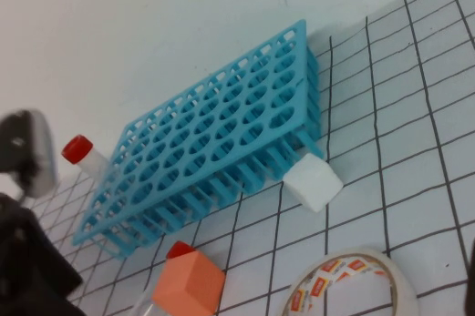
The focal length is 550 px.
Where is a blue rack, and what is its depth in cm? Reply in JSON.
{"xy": [210, 146], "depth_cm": 49.9}
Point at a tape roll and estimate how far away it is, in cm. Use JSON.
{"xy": [339, 265], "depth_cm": 35.3}
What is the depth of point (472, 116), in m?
0.398
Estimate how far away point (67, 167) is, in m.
0.823
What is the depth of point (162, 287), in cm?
40.8
